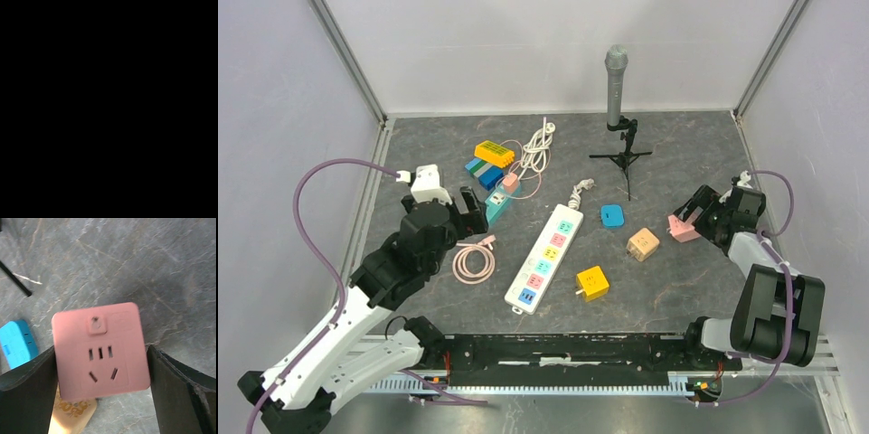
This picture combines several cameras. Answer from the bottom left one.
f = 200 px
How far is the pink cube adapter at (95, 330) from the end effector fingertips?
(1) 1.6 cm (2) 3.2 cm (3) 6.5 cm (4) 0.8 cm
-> (2)
